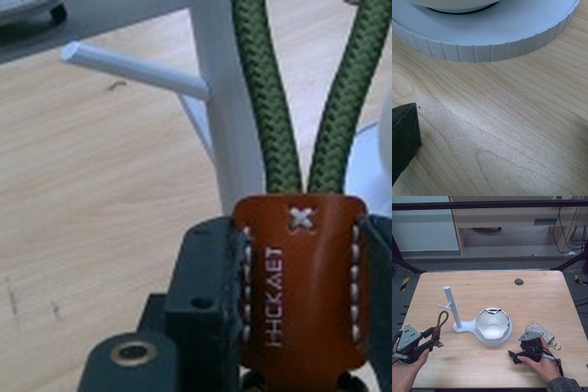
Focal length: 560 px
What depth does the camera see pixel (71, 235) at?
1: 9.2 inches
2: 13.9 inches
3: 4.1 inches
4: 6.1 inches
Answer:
2
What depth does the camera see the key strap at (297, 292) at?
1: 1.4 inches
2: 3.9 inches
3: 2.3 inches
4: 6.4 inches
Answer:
2
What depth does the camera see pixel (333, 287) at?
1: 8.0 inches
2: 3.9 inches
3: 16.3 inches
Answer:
2
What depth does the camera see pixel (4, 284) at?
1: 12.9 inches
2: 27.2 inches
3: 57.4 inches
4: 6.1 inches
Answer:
1
